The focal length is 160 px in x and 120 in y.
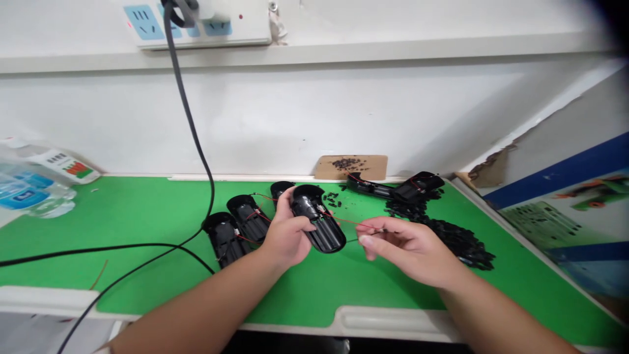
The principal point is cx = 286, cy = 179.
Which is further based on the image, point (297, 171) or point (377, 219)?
point (297, 171)

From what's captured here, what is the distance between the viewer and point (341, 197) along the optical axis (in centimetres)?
39.6

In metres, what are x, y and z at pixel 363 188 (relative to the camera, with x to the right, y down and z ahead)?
(0.201, 0.032, 0.414)

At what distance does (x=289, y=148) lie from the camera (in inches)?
15.52

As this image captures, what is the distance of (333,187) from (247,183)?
0.247m

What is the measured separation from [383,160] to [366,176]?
2.58 inches

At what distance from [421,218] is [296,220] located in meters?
0.306

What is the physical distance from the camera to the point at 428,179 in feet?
1.338

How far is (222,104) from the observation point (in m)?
0.306

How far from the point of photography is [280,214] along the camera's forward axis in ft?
0.798

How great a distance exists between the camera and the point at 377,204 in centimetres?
37.9

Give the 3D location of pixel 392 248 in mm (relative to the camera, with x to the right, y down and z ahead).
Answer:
(119, 103, 179)

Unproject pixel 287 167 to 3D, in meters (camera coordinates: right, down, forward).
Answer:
(0.001, -0.044, 0.456)

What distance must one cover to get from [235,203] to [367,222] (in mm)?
267

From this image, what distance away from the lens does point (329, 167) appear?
42.4 centimetres

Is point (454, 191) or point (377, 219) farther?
point (454, 191)

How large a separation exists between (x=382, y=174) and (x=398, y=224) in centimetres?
28.2

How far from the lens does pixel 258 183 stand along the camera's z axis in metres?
0.468

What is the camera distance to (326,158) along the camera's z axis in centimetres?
41.3

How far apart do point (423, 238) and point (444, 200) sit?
0.315 meters
